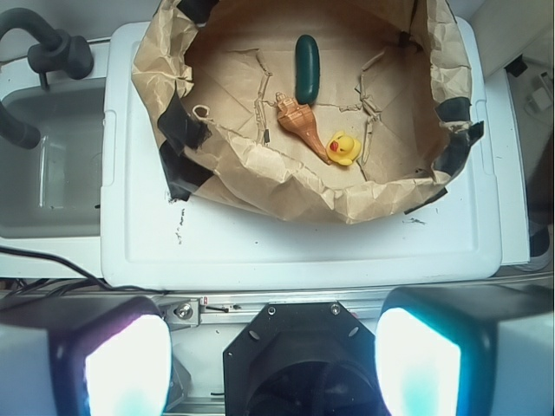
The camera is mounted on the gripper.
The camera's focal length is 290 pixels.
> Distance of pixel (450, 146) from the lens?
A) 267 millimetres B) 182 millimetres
B
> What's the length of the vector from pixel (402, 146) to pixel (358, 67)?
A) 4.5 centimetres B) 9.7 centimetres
B
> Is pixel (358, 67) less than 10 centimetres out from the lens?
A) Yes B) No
B
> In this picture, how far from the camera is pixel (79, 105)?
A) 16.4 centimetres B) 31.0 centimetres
B
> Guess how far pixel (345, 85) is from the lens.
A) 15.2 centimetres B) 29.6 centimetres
B
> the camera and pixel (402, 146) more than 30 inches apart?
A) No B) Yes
A
